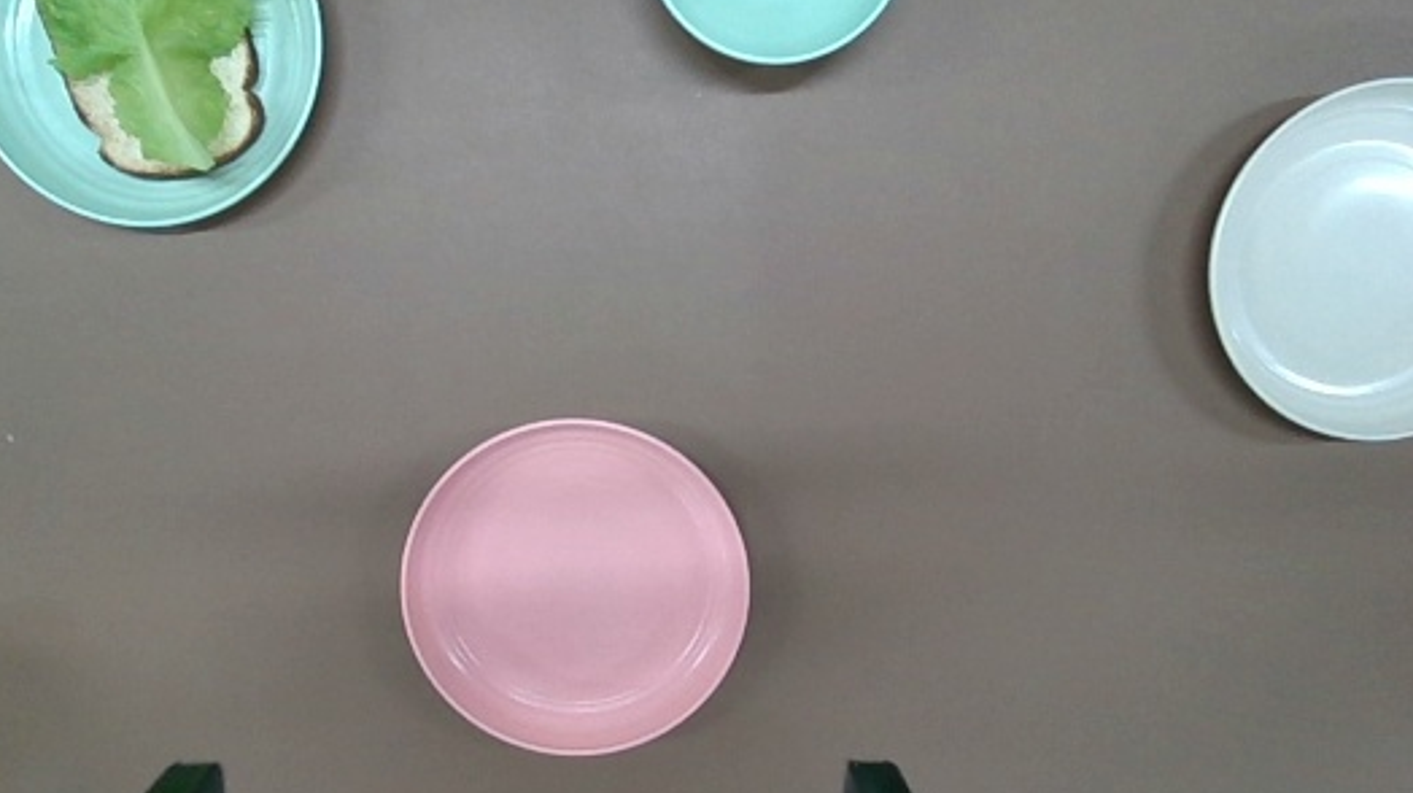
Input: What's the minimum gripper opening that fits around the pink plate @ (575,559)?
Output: 0.196 m
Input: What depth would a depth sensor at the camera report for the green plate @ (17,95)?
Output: 0.571 m
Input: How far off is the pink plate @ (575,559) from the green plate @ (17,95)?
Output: 0.404 m
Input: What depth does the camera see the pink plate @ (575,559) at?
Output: 0.610 m
